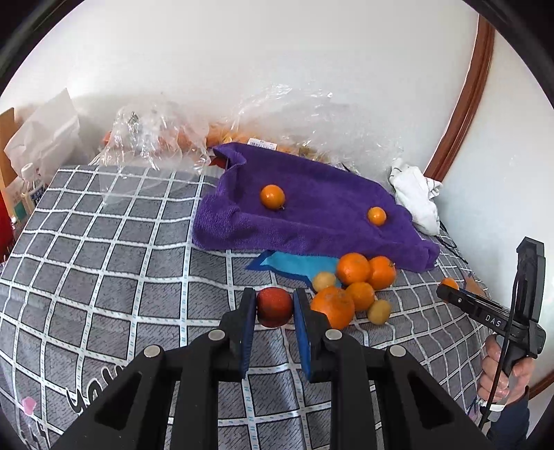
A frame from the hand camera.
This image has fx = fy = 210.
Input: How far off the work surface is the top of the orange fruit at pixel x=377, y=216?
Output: 3.4 centimeters
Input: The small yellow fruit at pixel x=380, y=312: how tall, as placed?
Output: 1.9 centimeters
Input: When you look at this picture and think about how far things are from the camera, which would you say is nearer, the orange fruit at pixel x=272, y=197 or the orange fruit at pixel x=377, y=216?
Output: the orange fruit at pixel x=272, y=197
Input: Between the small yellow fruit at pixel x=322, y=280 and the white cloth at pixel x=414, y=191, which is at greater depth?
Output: the white cloth
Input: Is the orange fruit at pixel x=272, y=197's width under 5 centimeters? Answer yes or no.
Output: yes
